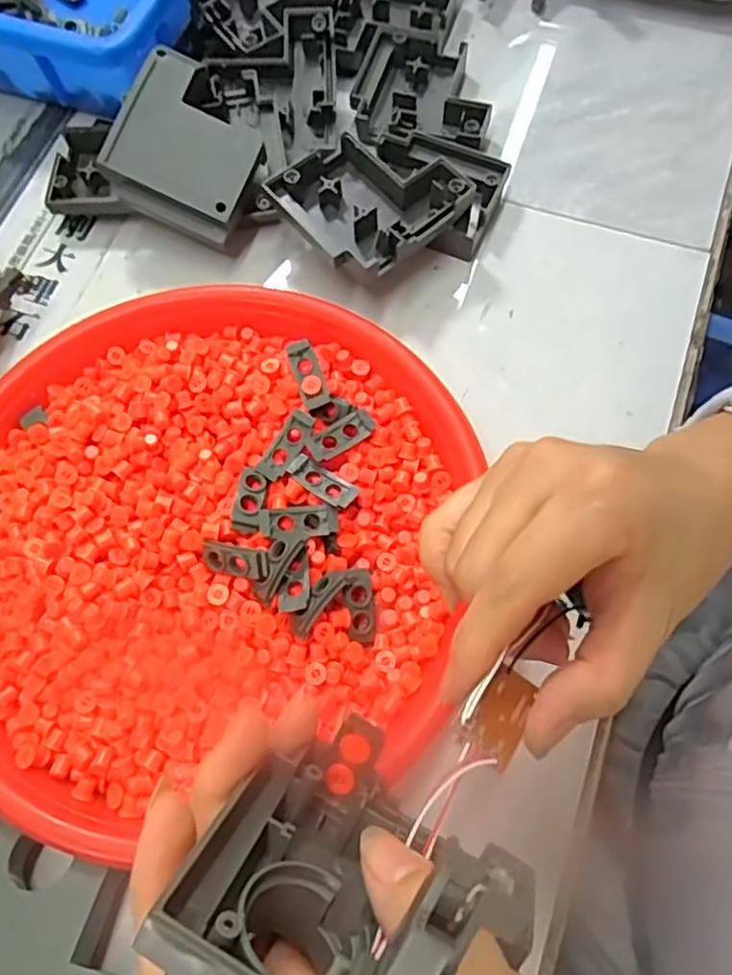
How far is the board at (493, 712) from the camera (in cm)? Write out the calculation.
Edges: (526, 678), (480, 755)
Real size ≈ 2.6 cm
Size in the image = √((526 − 480)² + (755 − 678)²) = 90 px
Focal length ≈ 680 px
Depth = focal length × real size / size in the image = 680 × 2.6 / 90 = 19.6 cm
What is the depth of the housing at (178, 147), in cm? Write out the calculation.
Edges: (198, 62), (127, 204)
Real size ≈ 8.6 cm
Size in the image = √((198 − 127)² + (204 − 62)²) = 159 px
Depth = focal length × real size / size in the image = 680 × 8.6 / 159 = 36.8 cm
